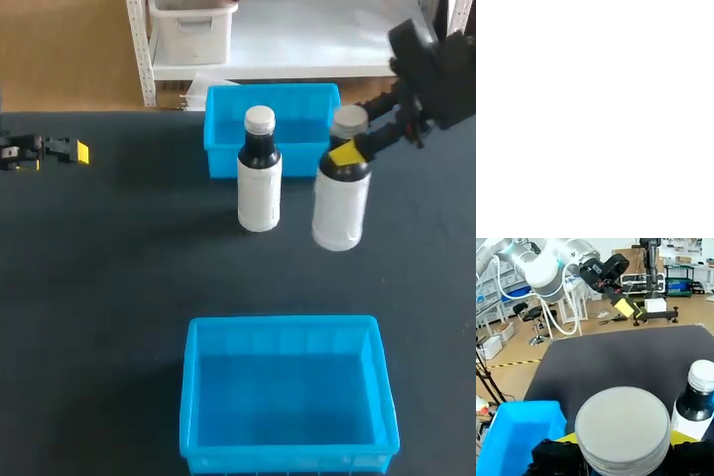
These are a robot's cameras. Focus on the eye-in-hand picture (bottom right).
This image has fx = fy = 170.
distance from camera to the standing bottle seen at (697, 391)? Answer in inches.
6.8 inches
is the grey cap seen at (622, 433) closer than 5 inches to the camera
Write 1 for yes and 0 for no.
1
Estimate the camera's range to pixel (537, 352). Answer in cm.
234.0 centimetres
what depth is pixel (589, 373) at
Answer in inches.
20.6 inches
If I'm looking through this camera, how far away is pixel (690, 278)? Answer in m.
3.401 metres
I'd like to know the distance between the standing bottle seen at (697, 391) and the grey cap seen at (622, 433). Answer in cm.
15.3 centimetres
